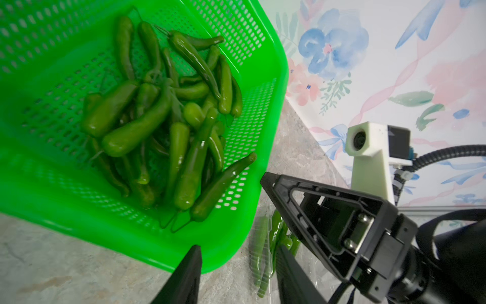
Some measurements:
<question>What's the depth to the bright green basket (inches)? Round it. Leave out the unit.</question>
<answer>6</answer>
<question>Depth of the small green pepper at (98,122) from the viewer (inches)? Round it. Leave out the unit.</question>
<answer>6</answer>
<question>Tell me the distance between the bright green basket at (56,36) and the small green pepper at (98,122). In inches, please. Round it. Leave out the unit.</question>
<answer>4</answer>
